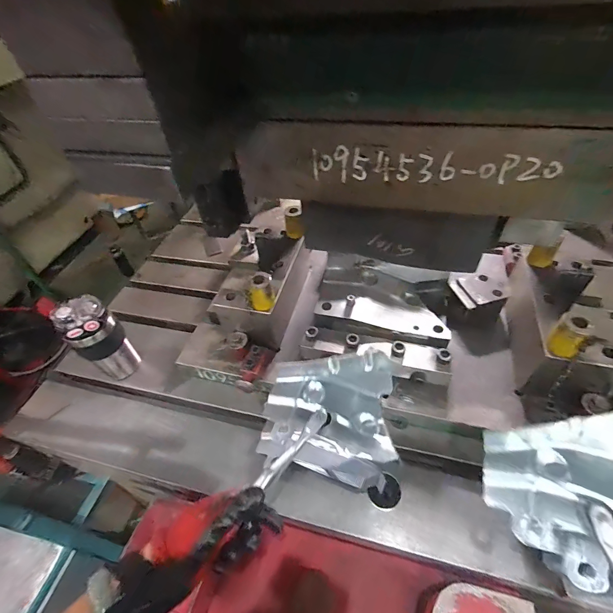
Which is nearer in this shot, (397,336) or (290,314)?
(397,336)

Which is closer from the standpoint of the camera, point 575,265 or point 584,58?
point 584,58

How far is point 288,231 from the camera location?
704 mm

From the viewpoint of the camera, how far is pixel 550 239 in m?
0.405

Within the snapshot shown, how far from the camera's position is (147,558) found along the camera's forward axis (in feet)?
1.154

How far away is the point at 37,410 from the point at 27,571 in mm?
435

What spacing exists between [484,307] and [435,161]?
407 mm

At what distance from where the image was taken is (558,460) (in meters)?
0.397

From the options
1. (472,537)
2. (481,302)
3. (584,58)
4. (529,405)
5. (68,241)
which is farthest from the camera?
(68,241)

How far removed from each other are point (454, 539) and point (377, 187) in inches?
19.34

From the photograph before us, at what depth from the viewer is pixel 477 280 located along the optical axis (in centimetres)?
68.2

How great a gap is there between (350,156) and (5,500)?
0.850 m

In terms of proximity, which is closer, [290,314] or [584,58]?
[584,58]

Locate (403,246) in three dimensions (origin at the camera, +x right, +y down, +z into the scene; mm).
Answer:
(128, -80, 451)

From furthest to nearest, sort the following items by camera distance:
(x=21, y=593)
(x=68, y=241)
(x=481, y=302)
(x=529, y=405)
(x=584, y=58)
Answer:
1. (x=68, y=241)
2. (x=21, y=593)
3. (x=481, y=302)
4. (x=529, y=405)
5. (x=584, y=58)

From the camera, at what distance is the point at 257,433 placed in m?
0.604

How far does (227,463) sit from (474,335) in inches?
19.63

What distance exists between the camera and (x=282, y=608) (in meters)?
0.490

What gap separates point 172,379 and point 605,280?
90.8 cm

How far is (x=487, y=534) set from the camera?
479 mm

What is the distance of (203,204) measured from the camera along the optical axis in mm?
479

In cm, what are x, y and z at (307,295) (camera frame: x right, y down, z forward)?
(0.2, -2.4, 77.5)

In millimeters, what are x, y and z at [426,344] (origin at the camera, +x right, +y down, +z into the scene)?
(208, 66, 589)
